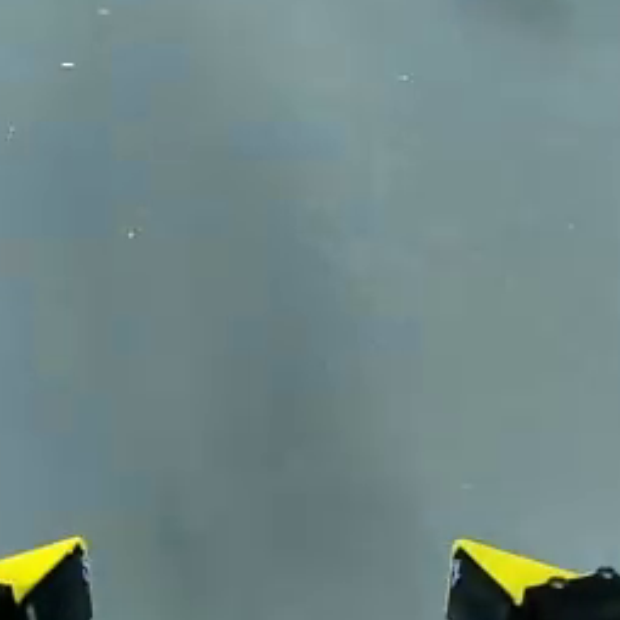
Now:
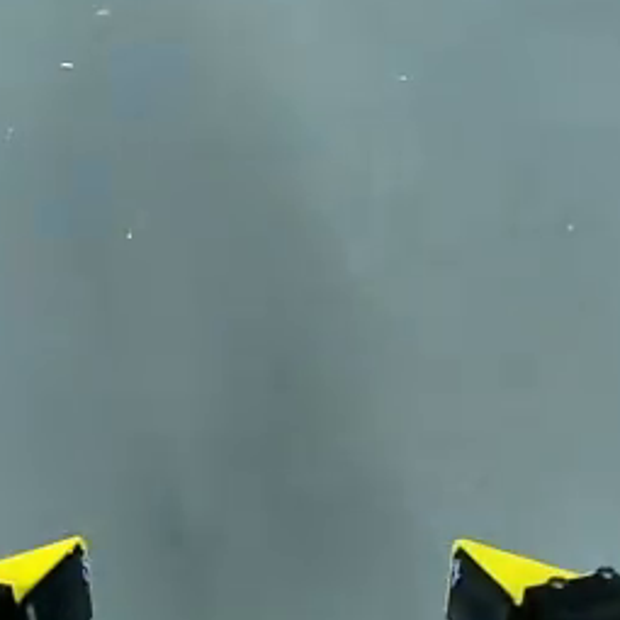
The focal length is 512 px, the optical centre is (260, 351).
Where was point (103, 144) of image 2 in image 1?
[103, 145]
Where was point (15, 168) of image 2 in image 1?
[16, 169]
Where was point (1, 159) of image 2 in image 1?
[1, 159]
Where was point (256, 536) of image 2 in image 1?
[255, 535]
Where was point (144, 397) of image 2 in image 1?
[144, 397]
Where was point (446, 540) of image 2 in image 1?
[445, 541]
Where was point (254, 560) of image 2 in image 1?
[252, 560]
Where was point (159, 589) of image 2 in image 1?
[158, 589]
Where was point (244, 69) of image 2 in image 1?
[244, 70]
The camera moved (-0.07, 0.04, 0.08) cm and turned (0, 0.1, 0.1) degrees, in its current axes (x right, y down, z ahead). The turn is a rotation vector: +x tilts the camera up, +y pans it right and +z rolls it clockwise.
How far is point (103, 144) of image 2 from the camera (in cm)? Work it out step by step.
Same point in image 1: (103, 145)
Lens distortion: too large to triangulate
Depth ≈ 26.4 cm
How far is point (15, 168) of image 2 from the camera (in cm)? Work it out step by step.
Same point in image 1: (16, 169)
Lens distortion: too large to triangulate
Depth ≈ 26.3 cm
